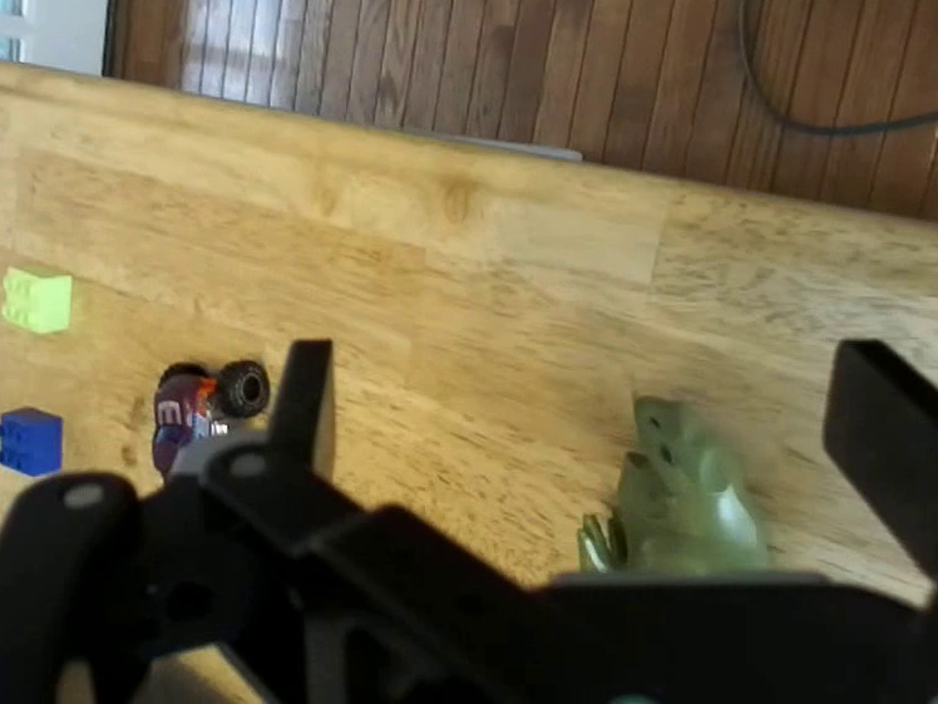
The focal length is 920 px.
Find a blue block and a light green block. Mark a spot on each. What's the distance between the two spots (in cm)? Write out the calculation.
Blue block: at (29, 426), depth ≈ 52.7 cm
Light green block: at (34, 294), depth ≈ 51.0 cm
Gap in the image plane ≈ 7.7 cm
Depth gap = 52.7 − 51.0 = 1.7 cm
Straight-line distance = √(gap in the image plane² + depth gap²) = √(7.7² + 1.7²) = 7.9 cm
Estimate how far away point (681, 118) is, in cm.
125.2
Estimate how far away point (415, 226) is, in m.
0.395
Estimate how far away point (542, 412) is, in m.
0.369
